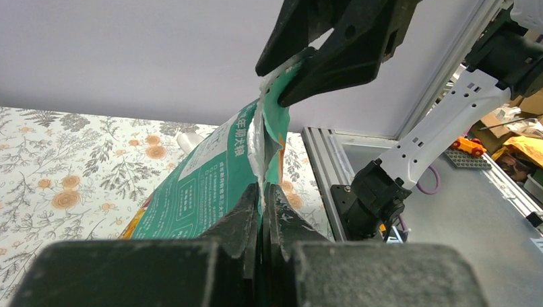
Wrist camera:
Where along the depth axis is the point at column 139, row 168, counting from the camera? (Unit: cm) Answer in JSON. Answer: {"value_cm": 56.8}
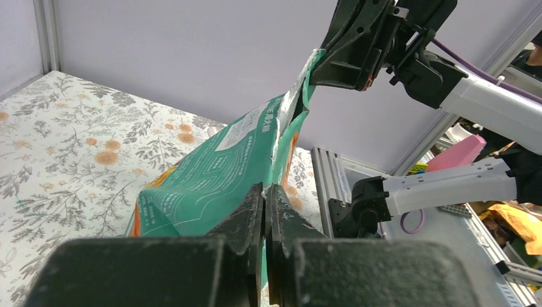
Where along the depth axis is the point at column 427, row 85, counting from the camera? (Unit: cm) Answer in JSON. Answer: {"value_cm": 37.2}
